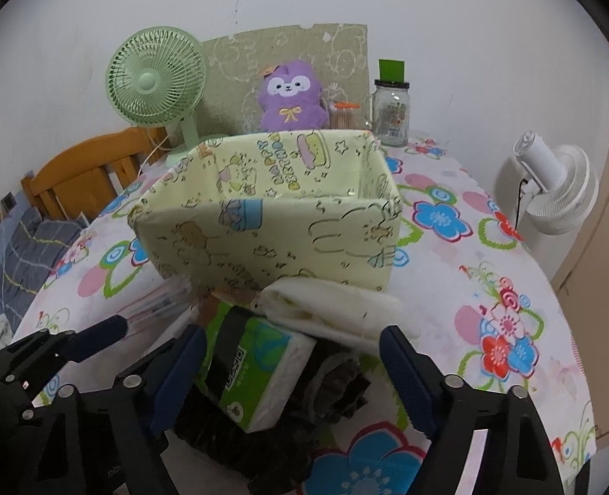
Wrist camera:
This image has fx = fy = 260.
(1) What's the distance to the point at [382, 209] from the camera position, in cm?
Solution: about 13.9 cm
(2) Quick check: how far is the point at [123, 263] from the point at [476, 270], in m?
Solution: about 0.408 m
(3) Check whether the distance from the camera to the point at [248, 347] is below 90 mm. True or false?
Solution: false
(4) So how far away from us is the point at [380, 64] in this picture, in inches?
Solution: about 15.4 in
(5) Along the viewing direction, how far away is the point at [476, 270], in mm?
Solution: about 218 mm
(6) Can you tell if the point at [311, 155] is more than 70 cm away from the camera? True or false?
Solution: false
